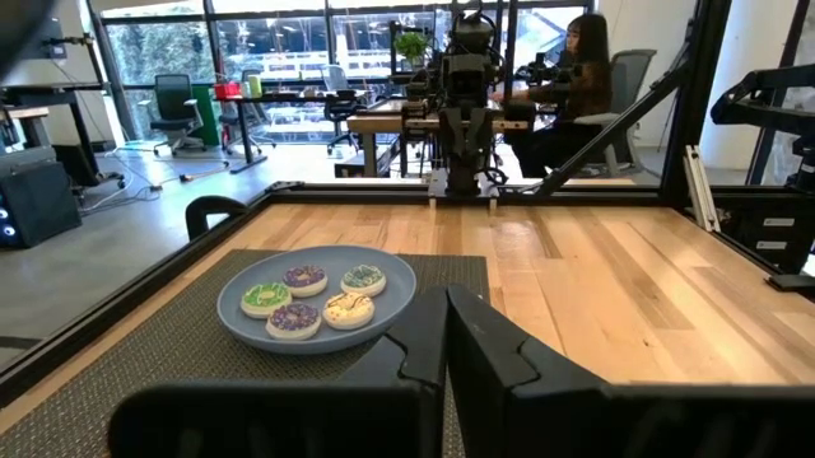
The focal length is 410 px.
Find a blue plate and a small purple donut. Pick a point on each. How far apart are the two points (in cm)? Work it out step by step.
Blue plate: at (335, 258), depth ~ 50.9 cm
Small purple donut: at (303, 275), depth ~ 46.4 cm
Difference across the image ~ 3.2 cm
Depth difference = 50.9 - 46.4 = 4.5 cm
Total distance = sqrt(difference across the image**2 + depth difference**2) = sqrt(3.2**2 + 4.5**2) = 5.5 cm
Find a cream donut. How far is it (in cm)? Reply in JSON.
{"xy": [363, 279], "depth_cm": 45.4}
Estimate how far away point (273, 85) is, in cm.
397.7
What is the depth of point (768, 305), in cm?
42.6
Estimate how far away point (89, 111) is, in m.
3.892
